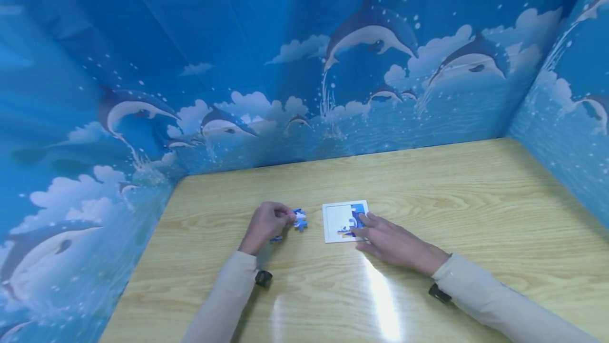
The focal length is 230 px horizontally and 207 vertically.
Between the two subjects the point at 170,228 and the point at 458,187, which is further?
the point at 170,228

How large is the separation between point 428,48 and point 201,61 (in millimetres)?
463

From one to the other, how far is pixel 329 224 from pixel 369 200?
0.394 ft

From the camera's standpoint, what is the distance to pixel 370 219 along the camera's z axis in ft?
1.644

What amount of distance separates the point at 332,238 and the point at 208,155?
1.468ft

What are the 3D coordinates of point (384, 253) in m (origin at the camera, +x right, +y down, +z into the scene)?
(0.142, 0.162, 0.405)

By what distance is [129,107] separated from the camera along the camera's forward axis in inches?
21.22

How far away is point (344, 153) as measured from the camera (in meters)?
0.658

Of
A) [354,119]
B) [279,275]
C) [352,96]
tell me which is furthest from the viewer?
[354,119]

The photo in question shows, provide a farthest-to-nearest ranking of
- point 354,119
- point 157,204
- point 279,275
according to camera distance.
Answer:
1. point 157,204
2. point 354,119
3. point 279,275

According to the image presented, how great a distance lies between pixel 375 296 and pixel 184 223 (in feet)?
1.680

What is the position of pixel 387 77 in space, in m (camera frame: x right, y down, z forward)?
(0.185, -0.234, 0.504)

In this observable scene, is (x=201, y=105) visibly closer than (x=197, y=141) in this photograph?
Yes

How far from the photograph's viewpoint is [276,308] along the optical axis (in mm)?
436

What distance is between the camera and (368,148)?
0.658 m

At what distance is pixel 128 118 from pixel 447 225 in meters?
0.781

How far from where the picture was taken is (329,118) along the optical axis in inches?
22.17

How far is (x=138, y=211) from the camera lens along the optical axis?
567mm

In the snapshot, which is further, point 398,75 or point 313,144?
point 313,144

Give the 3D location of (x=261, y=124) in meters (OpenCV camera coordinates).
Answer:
(-0.109, -0.130, 0.563)

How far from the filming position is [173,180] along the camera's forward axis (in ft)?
2.346

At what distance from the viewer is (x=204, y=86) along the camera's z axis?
51.4 cm

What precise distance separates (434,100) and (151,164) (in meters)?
0.737
